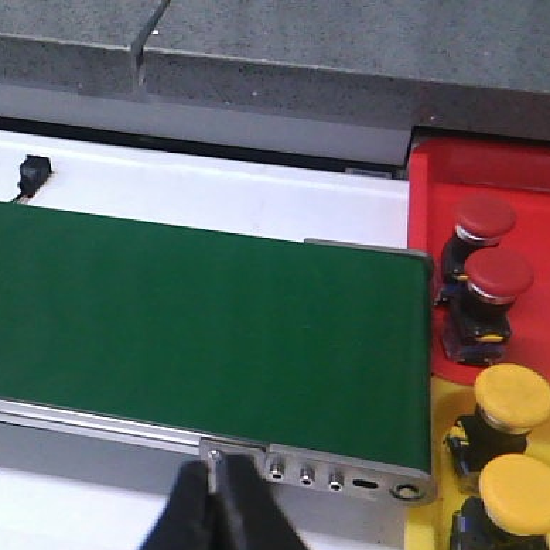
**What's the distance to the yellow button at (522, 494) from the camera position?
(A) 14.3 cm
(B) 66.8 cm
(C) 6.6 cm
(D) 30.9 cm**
D

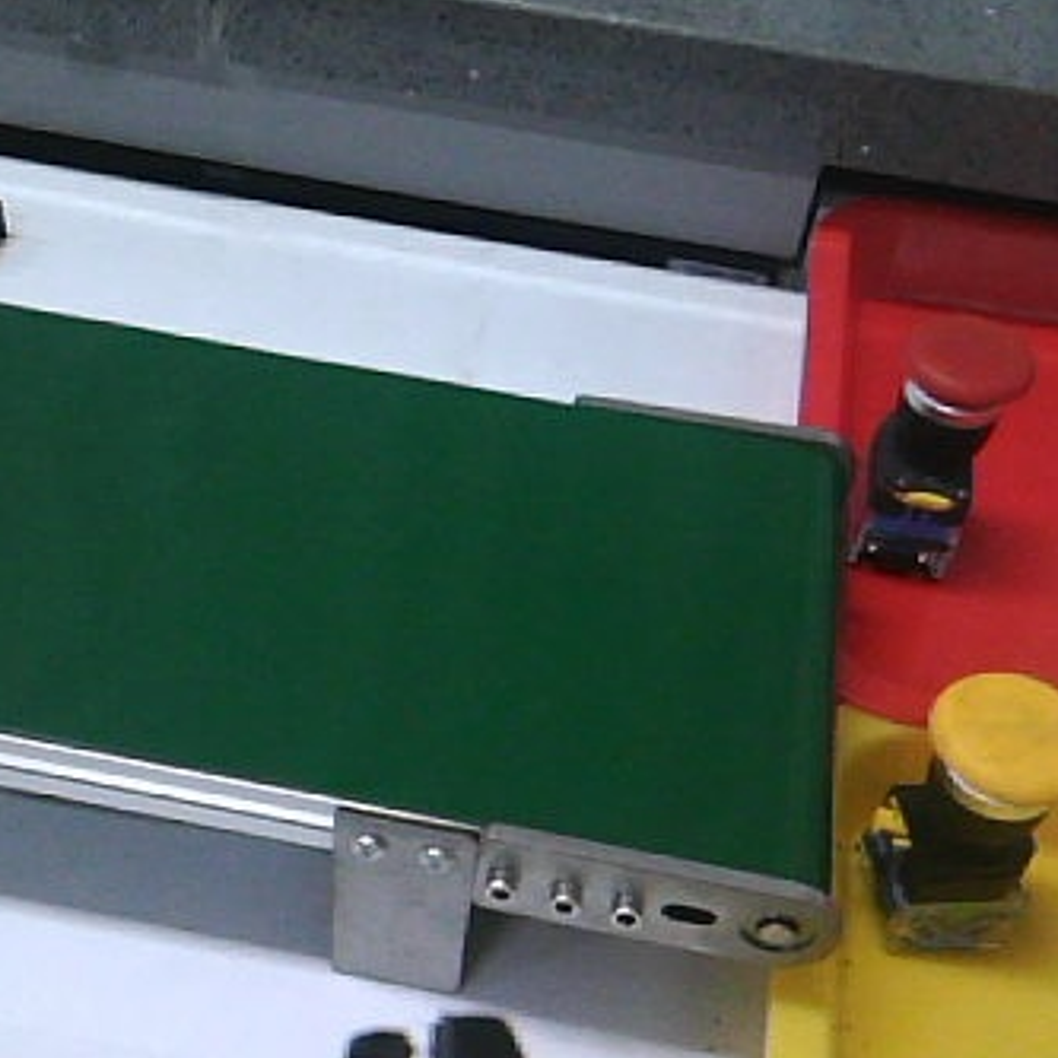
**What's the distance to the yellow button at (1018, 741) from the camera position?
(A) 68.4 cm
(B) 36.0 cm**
B

